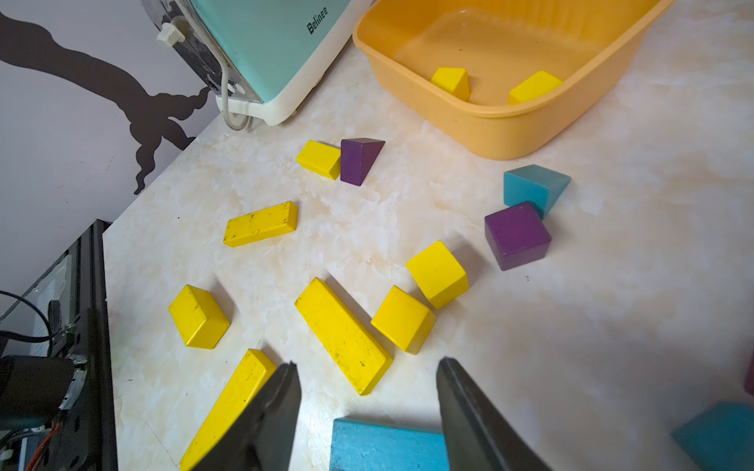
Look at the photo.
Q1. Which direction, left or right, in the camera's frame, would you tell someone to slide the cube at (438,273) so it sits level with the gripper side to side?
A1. left

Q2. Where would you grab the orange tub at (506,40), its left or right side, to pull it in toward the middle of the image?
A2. left

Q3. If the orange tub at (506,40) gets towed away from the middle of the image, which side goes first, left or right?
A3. right

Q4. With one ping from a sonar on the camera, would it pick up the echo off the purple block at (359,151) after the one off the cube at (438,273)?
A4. yes

